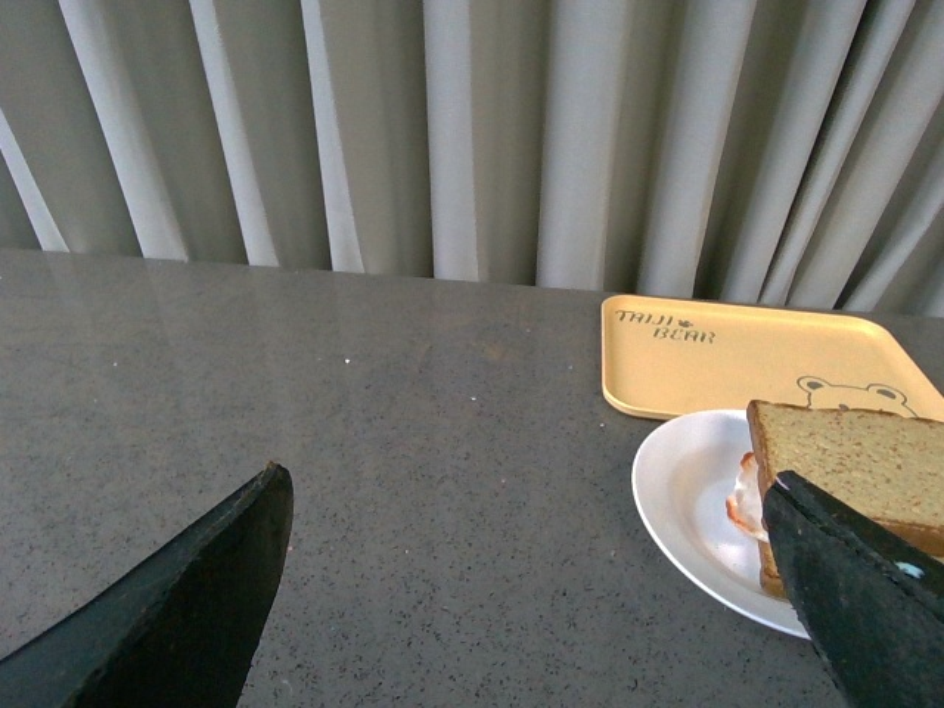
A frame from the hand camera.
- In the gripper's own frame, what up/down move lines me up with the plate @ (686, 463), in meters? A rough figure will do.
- 0.21 meters down
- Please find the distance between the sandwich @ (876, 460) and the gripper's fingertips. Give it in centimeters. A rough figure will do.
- Around 36 centimeters
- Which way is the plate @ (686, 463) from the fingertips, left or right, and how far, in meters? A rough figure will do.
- 0.15 meters to the right
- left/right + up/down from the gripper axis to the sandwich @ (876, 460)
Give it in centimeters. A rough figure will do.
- 24 centimeters to the right and 17 centimeters down
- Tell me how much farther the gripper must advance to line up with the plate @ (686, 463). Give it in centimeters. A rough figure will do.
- Around 26 centimeters
